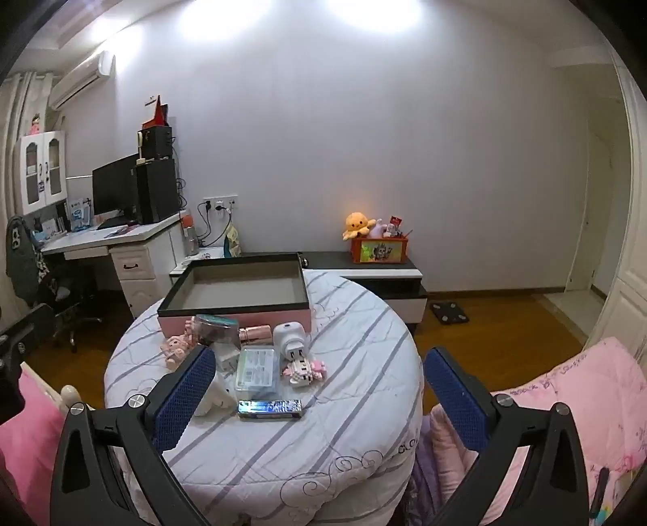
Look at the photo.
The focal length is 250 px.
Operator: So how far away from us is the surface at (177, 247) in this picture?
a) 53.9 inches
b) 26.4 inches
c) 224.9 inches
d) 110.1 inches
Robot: a
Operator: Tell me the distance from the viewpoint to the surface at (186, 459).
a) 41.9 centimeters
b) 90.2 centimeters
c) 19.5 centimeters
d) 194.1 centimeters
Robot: c
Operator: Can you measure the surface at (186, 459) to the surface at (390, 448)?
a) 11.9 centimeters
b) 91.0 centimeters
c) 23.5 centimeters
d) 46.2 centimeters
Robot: c
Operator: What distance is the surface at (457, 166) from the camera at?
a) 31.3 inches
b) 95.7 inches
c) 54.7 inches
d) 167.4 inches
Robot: c
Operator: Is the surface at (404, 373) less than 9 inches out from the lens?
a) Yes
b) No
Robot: b
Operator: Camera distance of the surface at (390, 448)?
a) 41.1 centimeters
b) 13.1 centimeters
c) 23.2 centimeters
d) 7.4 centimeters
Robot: c
